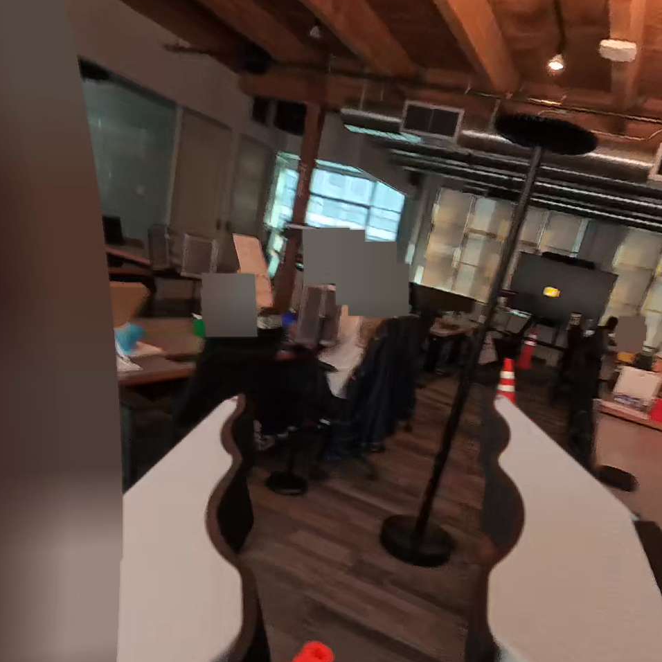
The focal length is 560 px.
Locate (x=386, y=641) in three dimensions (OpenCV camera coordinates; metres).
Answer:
(0.200, 1.171, 1.872)

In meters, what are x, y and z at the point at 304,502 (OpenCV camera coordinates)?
(-0.145, 0.952, 2.876)

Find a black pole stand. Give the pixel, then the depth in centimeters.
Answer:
(419, 542), 250.1 centimeters

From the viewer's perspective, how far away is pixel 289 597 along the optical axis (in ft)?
6.694

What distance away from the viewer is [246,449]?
0.384 feet

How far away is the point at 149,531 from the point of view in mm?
87

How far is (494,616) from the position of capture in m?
0.067

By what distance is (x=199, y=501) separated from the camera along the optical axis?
0.308 ft

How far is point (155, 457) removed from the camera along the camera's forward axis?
1.909 meters

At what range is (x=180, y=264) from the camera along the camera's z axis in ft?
15.332

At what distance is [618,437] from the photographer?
2.722 metres
